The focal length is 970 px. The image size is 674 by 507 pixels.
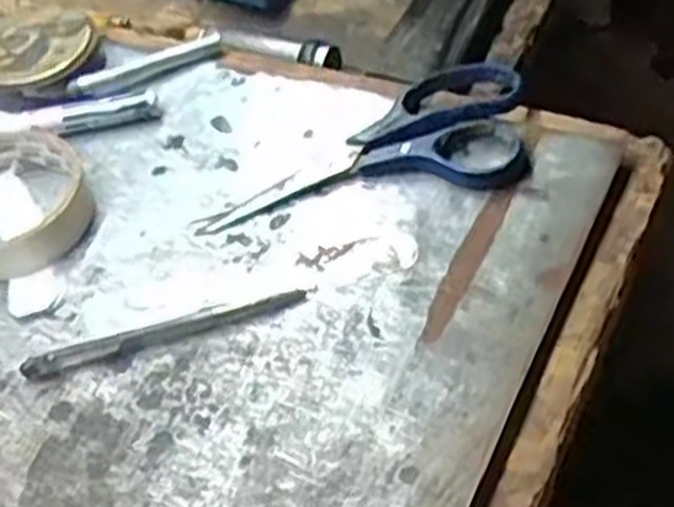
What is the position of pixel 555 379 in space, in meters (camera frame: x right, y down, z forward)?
(0.094, 0.054, 0.416)

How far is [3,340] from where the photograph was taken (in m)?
0.466

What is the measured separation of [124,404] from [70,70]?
22.6cm

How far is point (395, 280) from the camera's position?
1.487 feet

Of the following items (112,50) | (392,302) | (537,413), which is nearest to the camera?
(537,413)

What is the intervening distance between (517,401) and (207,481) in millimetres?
133

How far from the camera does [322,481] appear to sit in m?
0.393

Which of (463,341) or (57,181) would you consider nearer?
(463,341)

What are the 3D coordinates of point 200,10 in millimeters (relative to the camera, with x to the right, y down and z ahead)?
(-91, -162, 658)

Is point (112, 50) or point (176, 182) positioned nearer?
point (176, 182)

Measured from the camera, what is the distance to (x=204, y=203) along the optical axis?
50.8cm

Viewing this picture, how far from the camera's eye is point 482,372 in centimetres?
41.3

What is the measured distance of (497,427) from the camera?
396 millimetres

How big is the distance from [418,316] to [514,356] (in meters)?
0.048

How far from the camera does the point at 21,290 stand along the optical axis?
19.02 inches

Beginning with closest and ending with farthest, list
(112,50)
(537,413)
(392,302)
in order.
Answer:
1. (537,413)
2. (392,302)
3. (112,50)

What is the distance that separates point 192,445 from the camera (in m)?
0.415

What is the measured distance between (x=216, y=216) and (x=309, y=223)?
5.1cm

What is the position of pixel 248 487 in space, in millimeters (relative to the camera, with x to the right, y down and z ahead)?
(-36, 96, 397)

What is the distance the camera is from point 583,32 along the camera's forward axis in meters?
0.970

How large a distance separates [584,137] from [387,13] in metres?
0.204

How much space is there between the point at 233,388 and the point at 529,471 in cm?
13.3

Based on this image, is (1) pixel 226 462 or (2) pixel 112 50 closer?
(1) pixel 226 462
